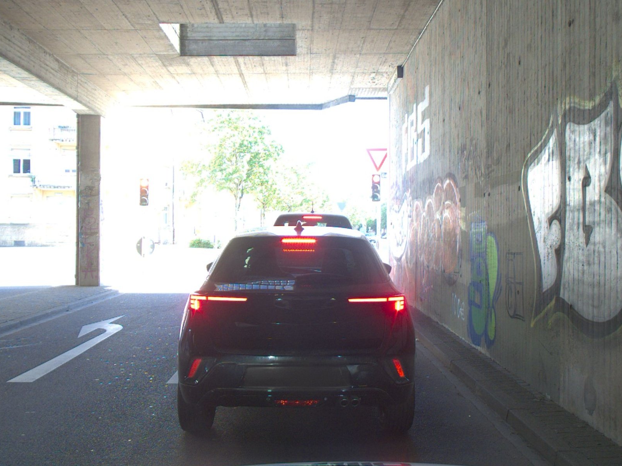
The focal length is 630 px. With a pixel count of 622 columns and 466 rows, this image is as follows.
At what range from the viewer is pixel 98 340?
8.62 m

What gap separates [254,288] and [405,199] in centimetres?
945

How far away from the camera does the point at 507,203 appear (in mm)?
6689

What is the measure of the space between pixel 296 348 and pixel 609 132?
2705mm

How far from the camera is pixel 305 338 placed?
4.22 metres

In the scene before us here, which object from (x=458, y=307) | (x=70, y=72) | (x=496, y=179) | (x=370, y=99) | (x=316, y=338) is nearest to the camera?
(x=316, y=338)

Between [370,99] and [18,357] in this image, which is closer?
[18,357]

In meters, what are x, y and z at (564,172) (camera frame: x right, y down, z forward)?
(2.15, -0.49, 5.27)

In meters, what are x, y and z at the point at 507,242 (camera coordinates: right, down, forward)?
(2.13, 0.10, 6.75)

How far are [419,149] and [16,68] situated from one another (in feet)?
23.9

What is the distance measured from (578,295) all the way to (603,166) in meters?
1.05

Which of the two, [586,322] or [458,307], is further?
[458,307]

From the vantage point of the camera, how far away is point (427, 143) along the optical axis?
10962mm

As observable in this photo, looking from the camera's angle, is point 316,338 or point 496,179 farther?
point 496,179

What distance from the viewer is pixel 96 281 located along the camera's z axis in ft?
50.7

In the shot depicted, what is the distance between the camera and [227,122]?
5434 cm

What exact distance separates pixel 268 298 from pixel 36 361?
13.9 feet

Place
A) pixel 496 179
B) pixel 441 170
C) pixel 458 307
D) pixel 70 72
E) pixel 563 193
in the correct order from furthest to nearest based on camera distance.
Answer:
pixel 70 72 → pixel 441 170 → pixel 458 307 → pixel 496 179 → pixel 563 193

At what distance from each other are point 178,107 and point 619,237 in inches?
587

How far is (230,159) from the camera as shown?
58.1 m

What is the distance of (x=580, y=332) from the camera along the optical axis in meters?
4.96

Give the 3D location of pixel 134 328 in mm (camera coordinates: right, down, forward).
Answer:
(-2718, 1404, 9780)

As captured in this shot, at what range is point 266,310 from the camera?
4344 millimetres
